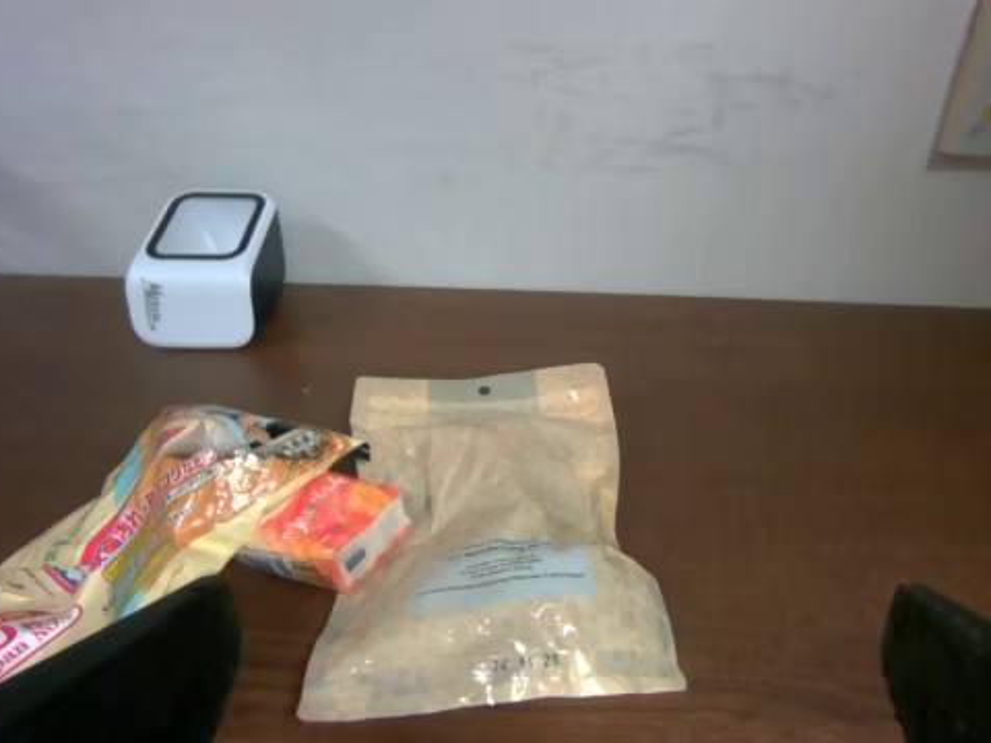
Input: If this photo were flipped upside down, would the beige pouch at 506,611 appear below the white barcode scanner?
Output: No
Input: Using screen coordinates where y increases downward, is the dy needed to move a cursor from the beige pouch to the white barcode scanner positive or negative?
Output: Negative
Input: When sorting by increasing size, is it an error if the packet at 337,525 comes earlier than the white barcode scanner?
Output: No
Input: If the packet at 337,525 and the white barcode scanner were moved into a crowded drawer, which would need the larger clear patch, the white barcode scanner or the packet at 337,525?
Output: The white barcode scanner
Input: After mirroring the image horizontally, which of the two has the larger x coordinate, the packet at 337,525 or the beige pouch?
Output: The packet
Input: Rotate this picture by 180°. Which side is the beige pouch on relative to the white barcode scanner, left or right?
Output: Left
